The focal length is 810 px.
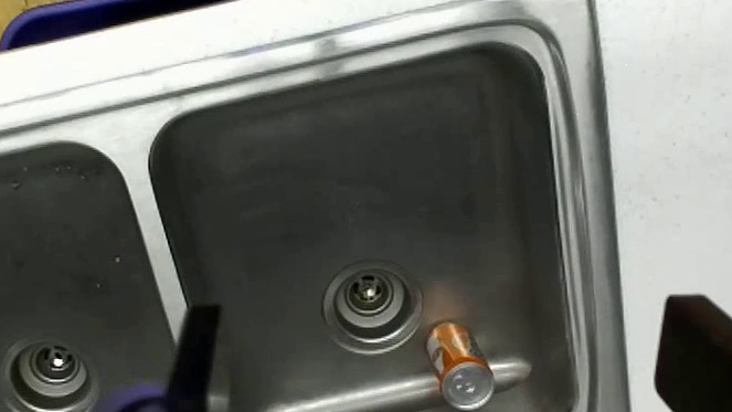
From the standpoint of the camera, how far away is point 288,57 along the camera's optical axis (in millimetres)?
678

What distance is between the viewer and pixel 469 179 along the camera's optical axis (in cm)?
87.7

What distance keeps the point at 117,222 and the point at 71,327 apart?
0.467 ft

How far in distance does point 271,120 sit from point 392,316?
0.931 feet

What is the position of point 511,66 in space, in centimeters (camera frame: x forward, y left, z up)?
(76.5, -13.2, 12.8)

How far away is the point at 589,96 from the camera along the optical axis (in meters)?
0.733

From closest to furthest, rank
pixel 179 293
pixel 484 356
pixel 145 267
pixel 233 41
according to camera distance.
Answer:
pixel 233 41 → pixel 179 293 → pixel 145 267 → pixel 484 356

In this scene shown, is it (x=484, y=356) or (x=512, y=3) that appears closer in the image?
(x=512, y=3)

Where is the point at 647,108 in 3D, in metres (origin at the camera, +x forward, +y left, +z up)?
(0.744, -0.247, 0.085)

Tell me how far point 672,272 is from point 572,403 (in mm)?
170

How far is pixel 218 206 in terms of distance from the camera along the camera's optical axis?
2.769 feet

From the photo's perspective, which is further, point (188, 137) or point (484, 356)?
point (484, 356)

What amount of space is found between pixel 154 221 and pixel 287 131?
18.2 cm

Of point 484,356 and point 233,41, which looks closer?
point 233,41

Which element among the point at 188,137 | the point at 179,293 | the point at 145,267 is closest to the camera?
the point at 179,293

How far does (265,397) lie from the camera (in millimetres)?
918

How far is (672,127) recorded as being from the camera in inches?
29.62

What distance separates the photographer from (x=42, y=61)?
654 millimetres

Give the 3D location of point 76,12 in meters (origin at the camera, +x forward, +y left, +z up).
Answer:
(0.997, 0.365, 0.244)

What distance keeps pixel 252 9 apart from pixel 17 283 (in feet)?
1.353

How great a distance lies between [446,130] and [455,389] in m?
0.269

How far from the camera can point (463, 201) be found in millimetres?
885

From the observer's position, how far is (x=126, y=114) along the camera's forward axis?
2.231 ft
